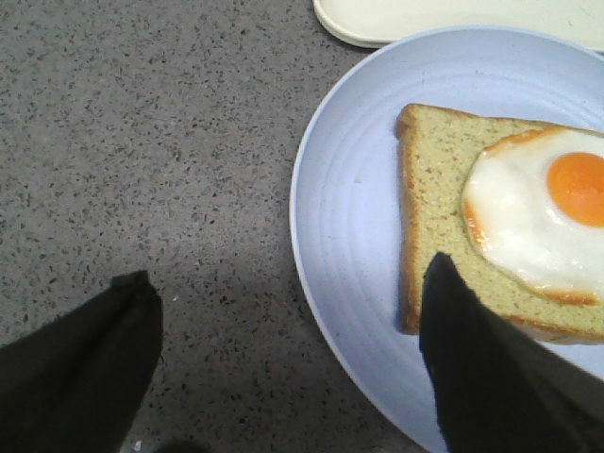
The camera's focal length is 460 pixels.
Query: I'd like the distance from the camera to the spot at (405, 329).
Result: It's roughly 20.7 cm from the lens.
Query: What's the camera's distance to the spot at (587, 151)?
Result: About 22.8 cm from the camera.
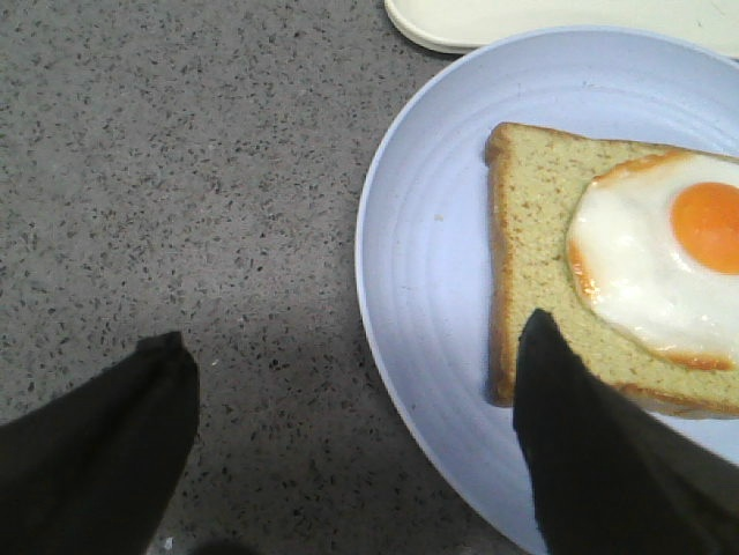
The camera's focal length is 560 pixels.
Query: I'd like the distance from the camera to the spot at (639, 250).
Result: It's roughly 21.1 cm from the lens.
Query: What's the camera's distance to the spot at (479, 79)?
Result: About 24.9 cm from the camera.
